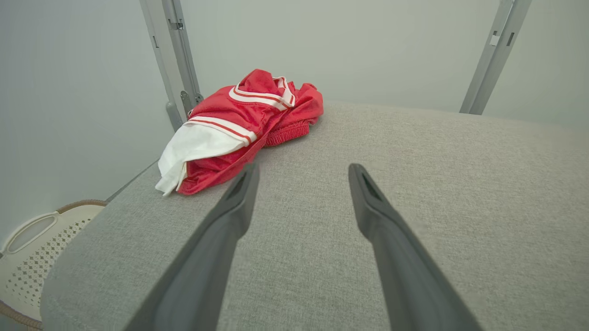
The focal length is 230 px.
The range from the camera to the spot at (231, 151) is 26.3 cm.
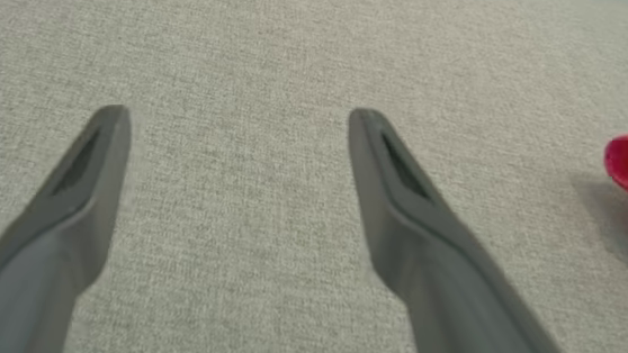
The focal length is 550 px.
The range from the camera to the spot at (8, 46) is 20.5 cm.
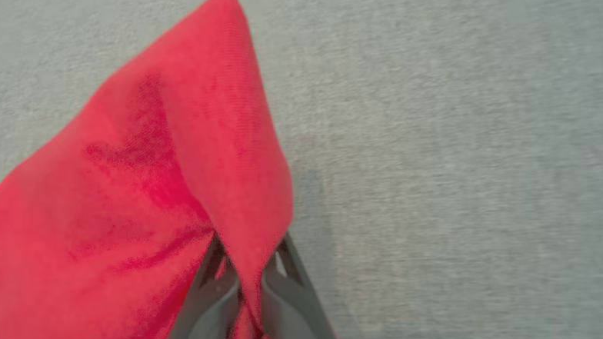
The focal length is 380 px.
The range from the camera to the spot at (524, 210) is 15.8 cm.
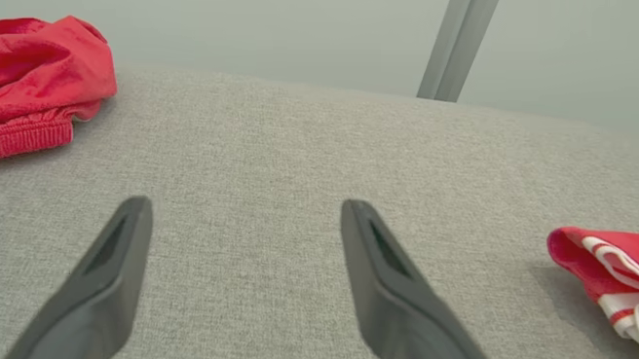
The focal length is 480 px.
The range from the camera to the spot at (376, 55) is 79.5 cm.
